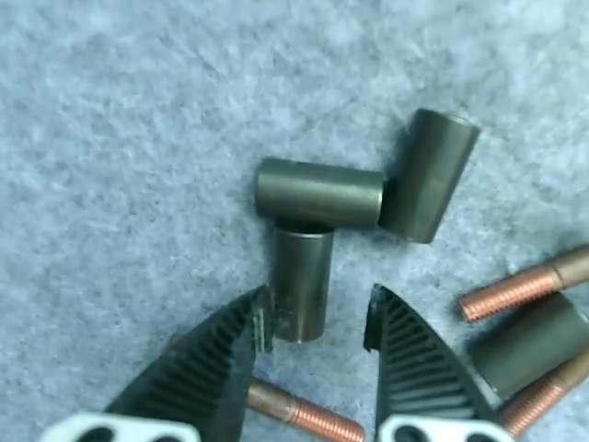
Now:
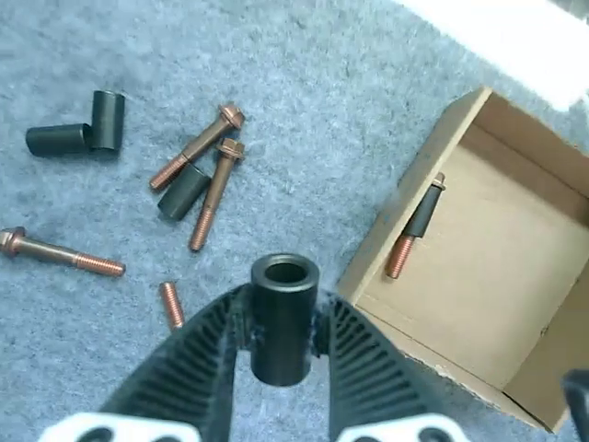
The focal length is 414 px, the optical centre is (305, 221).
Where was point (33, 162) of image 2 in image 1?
[244, 217]
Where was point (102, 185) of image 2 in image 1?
[362, 286]
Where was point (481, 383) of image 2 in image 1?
out of view
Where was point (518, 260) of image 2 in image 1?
out of view
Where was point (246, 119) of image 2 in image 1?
out of view
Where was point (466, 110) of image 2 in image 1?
out of view
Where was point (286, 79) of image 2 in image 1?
out of view
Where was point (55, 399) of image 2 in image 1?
out of view
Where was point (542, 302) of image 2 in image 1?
out of view
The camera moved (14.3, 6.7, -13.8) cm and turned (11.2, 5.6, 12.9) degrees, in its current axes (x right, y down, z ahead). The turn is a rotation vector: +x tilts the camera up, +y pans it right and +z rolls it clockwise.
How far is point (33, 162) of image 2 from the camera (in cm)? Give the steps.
In image 1: (244, 217)
Lens distortion: small
With the camera's turn undone = (244, 217) rotated by (-11.2, -5.6, -12.9) degrees = (210, 318)
Shift in x = 210 - 33 = 177 px
Pixels from centre = 210 - 305 = -95 px
Depth = (focal length * move right - pixels from centre * move ahead) / shift = (414 * 14.3 - (-95) * (-13.8)) / 177 = (5920.2 - 1311) / 177 = 4609.2 / 177 = 26.0 cm
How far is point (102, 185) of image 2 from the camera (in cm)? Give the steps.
In image 1: (362, 286)
Lens distortion: small
With the camera's turn undone = (362, 286) rotated by (-11.2, -5.6, -12.9) degrees = (346, 360)
Shift in x = 346 - 102 = 244 px
Pixels from centre = 346 - 305 = 41 px
Depth = (focal length * move right - pixels from centre * move ahead) / shift = (414 * 14.3 - 41 * (-13.8)) / 244 = (5920.2 - (-565.8)) / 244 = 6486 / 244 = 26.6 cm
